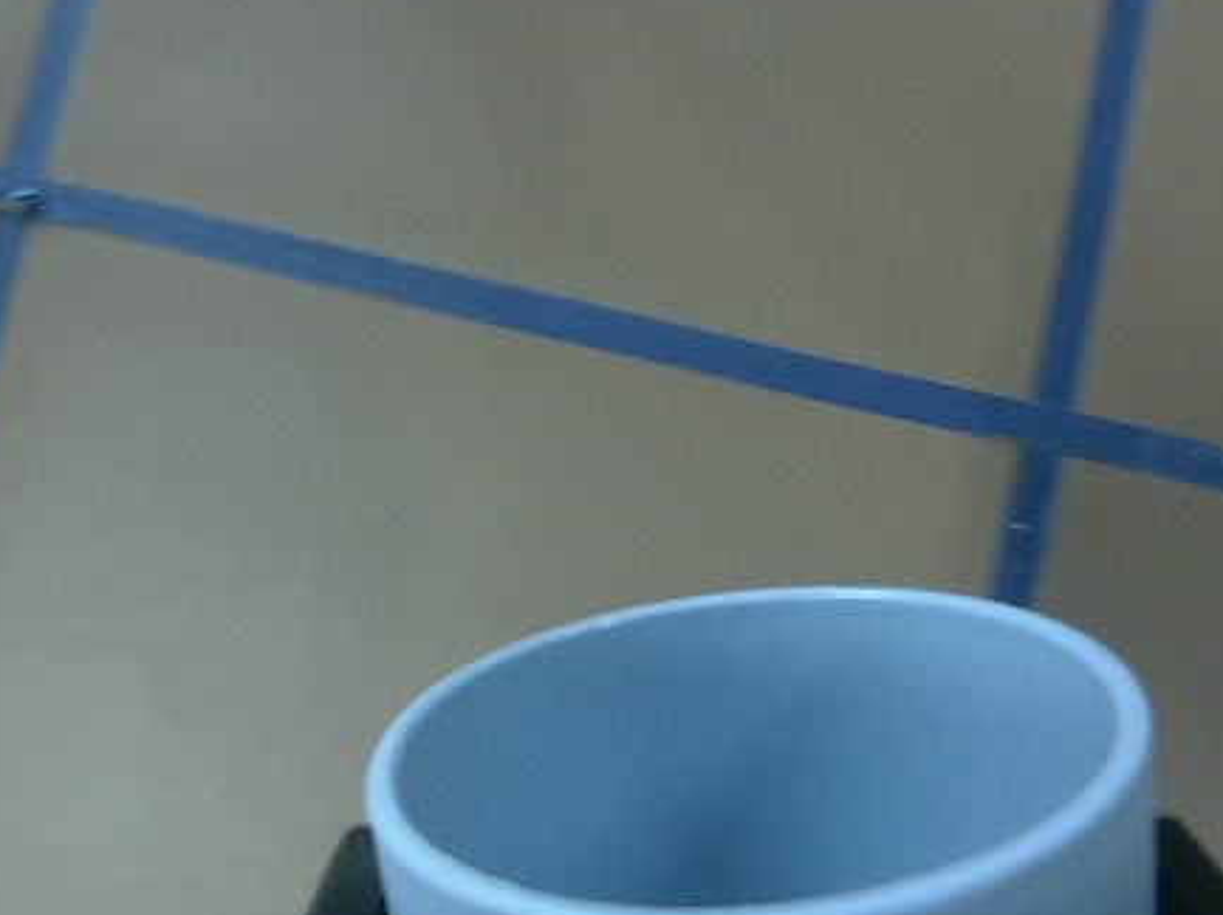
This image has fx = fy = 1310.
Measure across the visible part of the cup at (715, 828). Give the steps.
Actual span ≈ 8.0 cm
Edge pixels: (374, 828), (1153, 828)
Apparent span = 1153 − 374 = 779 px
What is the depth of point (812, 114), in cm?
30.1
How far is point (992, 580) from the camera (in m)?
0.292
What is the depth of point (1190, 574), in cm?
28.9
